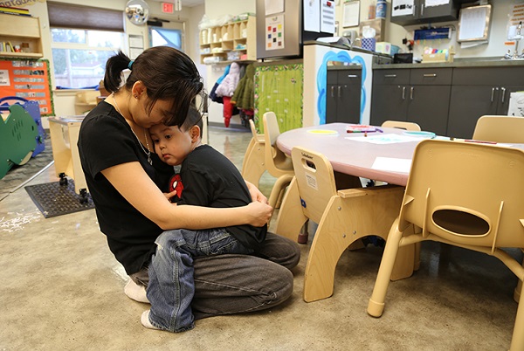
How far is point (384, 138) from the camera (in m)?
1.856
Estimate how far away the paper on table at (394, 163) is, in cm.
133.6
